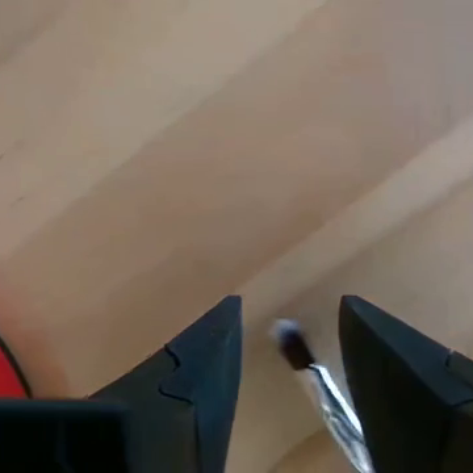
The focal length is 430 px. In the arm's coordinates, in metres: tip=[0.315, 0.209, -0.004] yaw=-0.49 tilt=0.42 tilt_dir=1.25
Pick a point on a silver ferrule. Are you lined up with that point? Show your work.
Silver ferrule: pixel (312, 380)
Going straight down, the gripper lands at: (278, 314)
Offset right in the image: about 0.008 m
Offset up in the image: about -0.017 m
Image right, in the arm's axes = (cos(yaw), sin(yaw)) = (cos(-0.49), sin(-0.49)) = (0.882, -0.471)
Image up, in the arm's axes = (-sin(yaw), cos(yaw)) = (0.471, 0.882)
Move = offset right * image right + offset up * image up = 0.008 * (0.882, -0.471) + (-0.017) * (0.471, 0.882) = (-0.001, -0.019) m
New position = tip + move = (0.315, 0.209) + (-0.001, -0.019) = (0.314, 0.190) m
Distance to move = sqrt((-0.001)^2 + (-0.019)^2) = 0.019 m
Lined up (within 0.02 m)? 0.019 < 0.02, so yes
